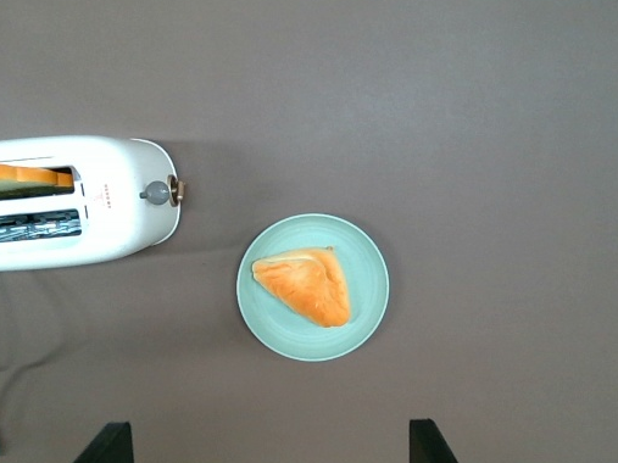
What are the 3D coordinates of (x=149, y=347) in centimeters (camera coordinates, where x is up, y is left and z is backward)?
(-16.2, 22.2, -64.3)

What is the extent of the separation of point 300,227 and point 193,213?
14.3cm

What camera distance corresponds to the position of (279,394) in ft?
2.14

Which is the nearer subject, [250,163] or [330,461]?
[250,163]

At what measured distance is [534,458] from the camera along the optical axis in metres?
0.67

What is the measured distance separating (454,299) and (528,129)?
241 mm

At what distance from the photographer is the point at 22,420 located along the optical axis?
0.65m

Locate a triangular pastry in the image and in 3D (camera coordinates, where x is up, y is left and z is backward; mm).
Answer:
(302, 288), at (-72, 8, -589)

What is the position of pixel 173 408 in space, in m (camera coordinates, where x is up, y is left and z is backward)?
(-0.253, 0.193, -0.654)

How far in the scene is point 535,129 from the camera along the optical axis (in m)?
0.61

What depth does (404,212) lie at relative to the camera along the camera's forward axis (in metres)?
0.62

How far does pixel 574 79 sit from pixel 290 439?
2.021ft

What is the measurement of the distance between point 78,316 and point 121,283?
78 millimetres

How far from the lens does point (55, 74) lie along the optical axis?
1.965 ft

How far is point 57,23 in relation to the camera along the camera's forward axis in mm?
592

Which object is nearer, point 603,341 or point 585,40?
point 585,40

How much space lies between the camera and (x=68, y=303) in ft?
2.08

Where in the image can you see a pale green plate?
(363, 255)

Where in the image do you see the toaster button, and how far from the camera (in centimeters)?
(156, 193), 47.6 centimeters
